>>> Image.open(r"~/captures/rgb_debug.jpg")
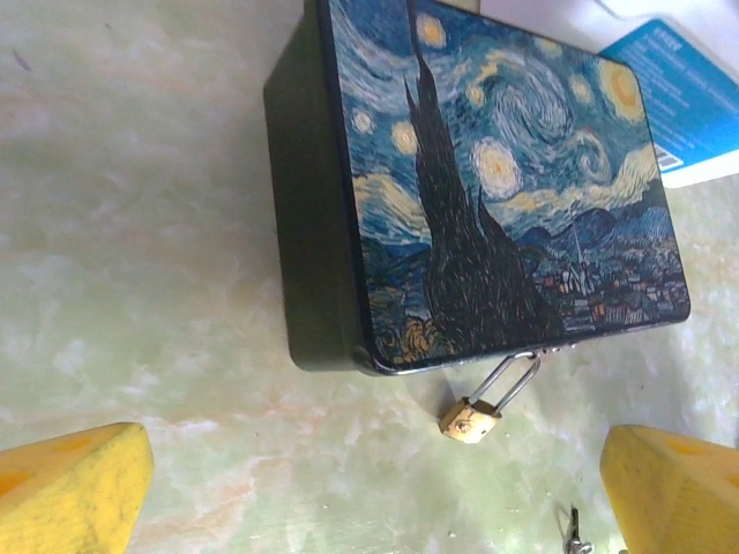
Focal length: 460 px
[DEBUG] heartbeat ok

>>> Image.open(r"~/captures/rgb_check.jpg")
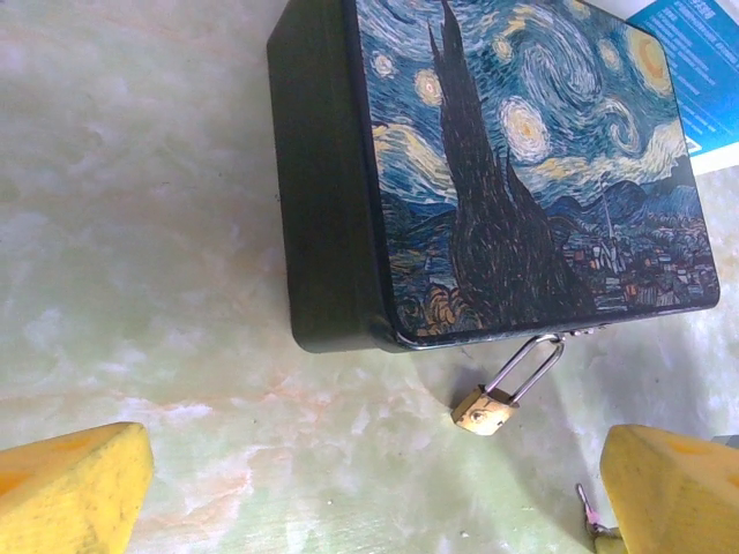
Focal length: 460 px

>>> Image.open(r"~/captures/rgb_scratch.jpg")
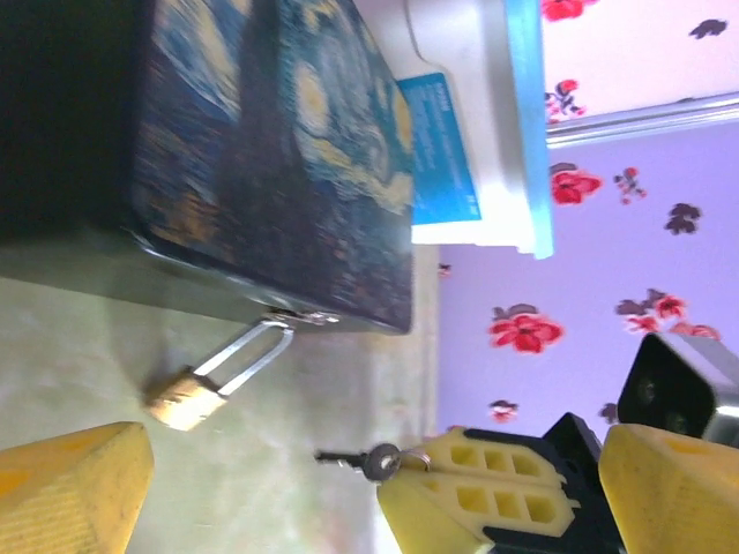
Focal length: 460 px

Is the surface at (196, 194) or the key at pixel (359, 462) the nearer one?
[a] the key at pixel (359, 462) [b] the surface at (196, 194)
b
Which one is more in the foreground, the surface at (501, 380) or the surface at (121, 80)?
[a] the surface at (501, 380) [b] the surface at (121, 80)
b
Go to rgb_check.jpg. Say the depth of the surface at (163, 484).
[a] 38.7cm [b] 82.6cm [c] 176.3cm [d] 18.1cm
d
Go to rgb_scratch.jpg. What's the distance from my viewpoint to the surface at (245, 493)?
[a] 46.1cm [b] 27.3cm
b
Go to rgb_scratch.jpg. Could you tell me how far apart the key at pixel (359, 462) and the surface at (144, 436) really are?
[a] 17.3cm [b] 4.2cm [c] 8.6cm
c
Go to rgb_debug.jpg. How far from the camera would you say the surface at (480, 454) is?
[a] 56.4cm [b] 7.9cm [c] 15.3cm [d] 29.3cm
d
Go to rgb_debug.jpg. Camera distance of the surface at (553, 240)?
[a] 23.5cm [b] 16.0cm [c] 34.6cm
a
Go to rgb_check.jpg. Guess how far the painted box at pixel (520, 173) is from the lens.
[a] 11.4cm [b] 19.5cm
b
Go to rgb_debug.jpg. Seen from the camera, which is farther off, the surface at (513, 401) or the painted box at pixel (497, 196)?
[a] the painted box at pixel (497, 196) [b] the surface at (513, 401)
b
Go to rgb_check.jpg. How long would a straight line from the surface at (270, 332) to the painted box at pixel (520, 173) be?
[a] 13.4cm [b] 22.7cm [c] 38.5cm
a
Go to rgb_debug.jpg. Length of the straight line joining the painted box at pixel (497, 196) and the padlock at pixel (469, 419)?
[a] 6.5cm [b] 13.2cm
b
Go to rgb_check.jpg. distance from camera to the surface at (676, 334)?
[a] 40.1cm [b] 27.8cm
a
